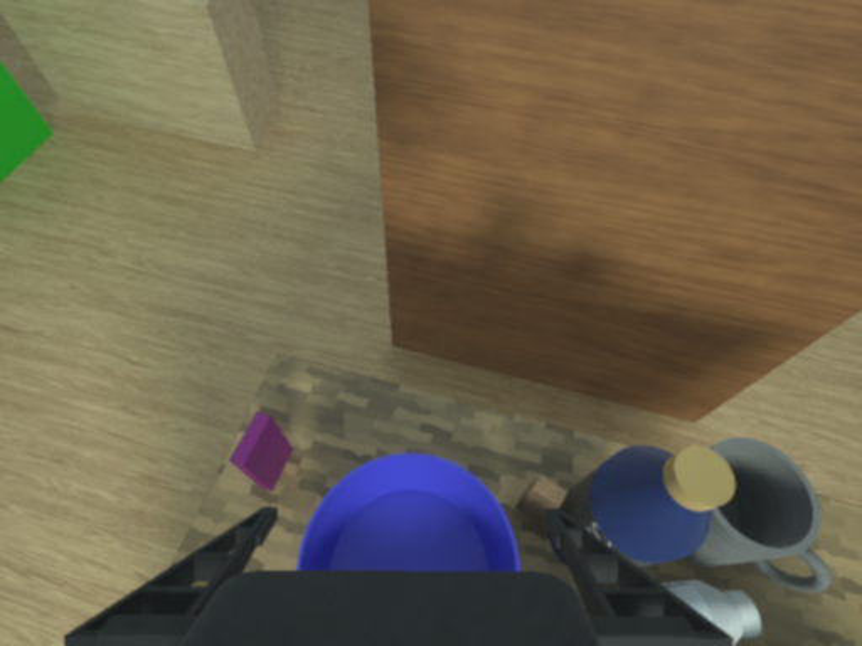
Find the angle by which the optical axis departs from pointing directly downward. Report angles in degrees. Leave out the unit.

32

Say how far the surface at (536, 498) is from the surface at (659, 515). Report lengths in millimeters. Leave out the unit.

117

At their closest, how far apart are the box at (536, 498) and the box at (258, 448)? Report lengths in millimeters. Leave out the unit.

203

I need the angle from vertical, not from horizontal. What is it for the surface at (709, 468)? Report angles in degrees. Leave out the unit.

90

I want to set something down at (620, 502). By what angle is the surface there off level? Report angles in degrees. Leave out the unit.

62

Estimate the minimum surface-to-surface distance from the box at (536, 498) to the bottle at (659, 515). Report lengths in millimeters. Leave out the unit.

4

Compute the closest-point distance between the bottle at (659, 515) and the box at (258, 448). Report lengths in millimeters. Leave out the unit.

232

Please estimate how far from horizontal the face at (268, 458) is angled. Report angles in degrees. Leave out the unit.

90

